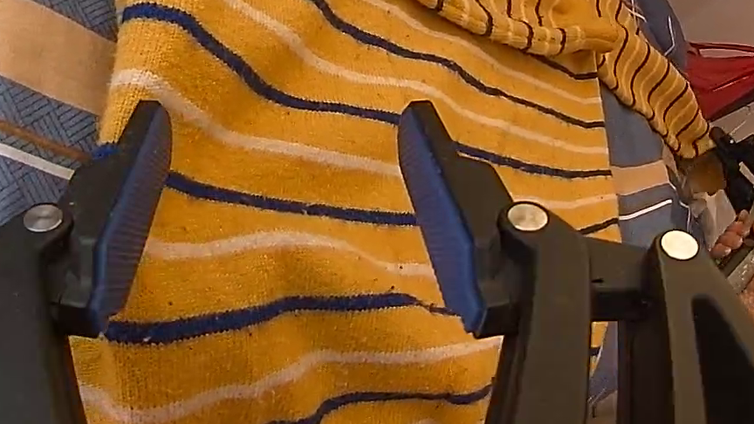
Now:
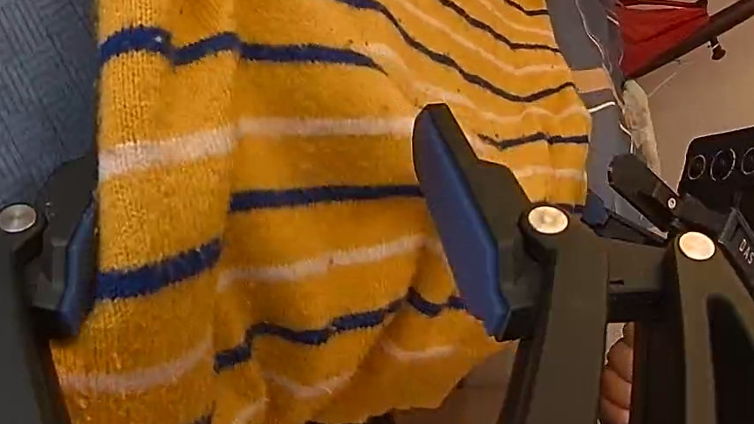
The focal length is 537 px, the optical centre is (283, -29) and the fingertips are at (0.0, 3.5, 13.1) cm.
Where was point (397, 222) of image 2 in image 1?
[408, 414]
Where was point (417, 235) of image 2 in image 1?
[423, 420]
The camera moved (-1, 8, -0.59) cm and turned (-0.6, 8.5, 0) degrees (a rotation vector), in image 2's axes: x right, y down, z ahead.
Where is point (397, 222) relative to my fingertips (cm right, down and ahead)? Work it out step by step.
Same point in image 1: (408, 414)
Lens distortion: too large to triangulate
Depth by eye ≈ 14.7 cm
Right of the camera ≈ 3.4 cm
Down from the camera ≈ 7.6 cm
Offset = (right, down, depth) − fingertips = (3.4, 7.6, 14.7) − (0.0, 3.5, 13.1) = (3.4, 4.1, 1.6) cm
Between the fingers? no
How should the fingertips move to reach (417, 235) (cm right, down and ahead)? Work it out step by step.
Same point in image 1: (423, 420)
Lens distortion: too large to triangulate
Depth by eye ≈ 15.0 cm
Right of the camera ≈ 4.2 cm
Down from the camera ≈ 8.2 cm
Offset = (right, down, depth) − fingertips = (4.2, 8.2, 15.0) − (0.0, 3.5, 13.1) = (4.2, 4.7, 1.9) cm
Between the fingers? no
